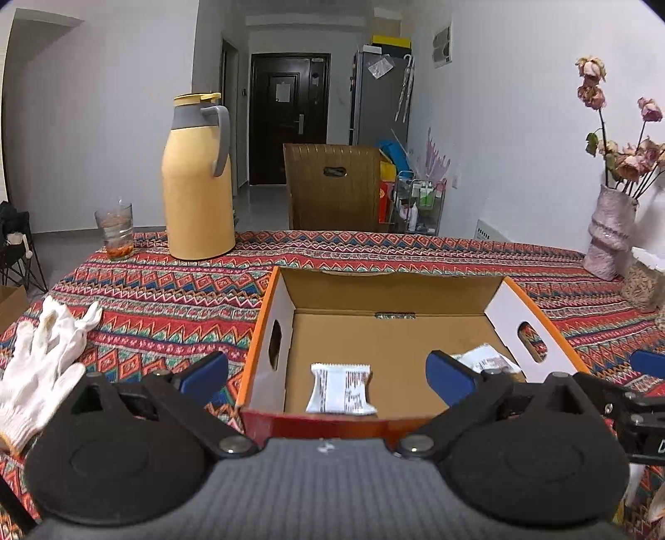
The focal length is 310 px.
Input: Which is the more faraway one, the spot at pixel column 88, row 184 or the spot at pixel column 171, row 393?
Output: spot at pixel column 88, row 184
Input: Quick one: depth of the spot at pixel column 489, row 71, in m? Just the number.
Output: 1.23
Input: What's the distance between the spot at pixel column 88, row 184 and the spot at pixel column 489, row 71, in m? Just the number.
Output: 3.46
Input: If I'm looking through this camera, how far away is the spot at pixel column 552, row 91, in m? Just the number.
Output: 0.82
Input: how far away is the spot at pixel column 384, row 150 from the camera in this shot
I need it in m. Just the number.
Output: 2.61
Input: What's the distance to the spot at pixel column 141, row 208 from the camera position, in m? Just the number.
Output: 2.53
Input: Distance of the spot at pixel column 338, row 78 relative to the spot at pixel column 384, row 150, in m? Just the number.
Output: 2.28
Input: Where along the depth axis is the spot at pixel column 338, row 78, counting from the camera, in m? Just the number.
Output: 3.94
